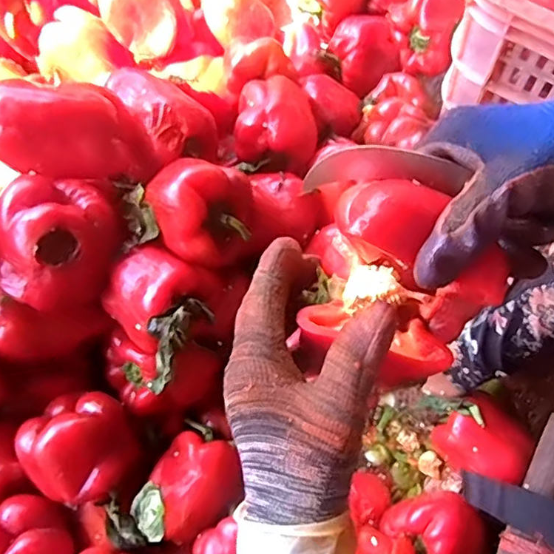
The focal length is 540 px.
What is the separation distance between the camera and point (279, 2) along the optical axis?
80.1cm

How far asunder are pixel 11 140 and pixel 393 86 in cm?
41.3

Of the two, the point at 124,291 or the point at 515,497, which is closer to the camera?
the point at 515,497

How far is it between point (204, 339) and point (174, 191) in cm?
16.8

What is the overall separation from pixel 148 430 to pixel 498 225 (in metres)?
0.46

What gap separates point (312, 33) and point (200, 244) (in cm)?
37.4

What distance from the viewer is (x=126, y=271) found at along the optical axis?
50.8 centimetres

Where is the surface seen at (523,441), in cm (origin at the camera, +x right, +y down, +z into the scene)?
(25.1, 16.7, 51.8)

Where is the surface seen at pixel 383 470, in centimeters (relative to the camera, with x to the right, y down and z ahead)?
(12.6, 22.9, 61.7)

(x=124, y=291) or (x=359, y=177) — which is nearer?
(x=359, y=177)

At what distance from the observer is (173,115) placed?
53.3 cm

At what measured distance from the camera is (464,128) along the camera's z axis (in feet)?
0.88

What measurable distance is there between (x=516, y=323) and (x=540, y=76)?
0.769 ft

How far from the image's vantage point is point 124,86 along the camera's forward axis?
1.819 feet

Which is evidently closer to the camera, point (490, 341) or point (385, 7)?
point (490, 341)

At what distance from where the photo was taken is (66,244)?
0.48 metres

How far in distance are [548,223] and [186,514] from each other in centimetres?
42.1

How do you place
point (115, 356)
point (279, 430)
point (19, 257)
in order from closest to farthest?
point (279, 430), point (19, 257), point (115, 356)

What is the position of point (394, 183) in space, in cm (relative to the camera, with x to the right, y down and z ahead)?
(5.8, -4.6, 26.4)

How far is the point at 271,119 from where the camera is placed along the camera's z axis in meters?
0.58

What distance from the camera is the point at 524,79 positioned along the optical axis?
51.9 centimetres

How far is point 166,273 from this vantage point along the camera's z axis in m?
0.49

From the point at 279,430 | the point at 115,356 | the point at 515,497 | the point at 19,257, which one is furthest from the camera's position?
the point at 115,356
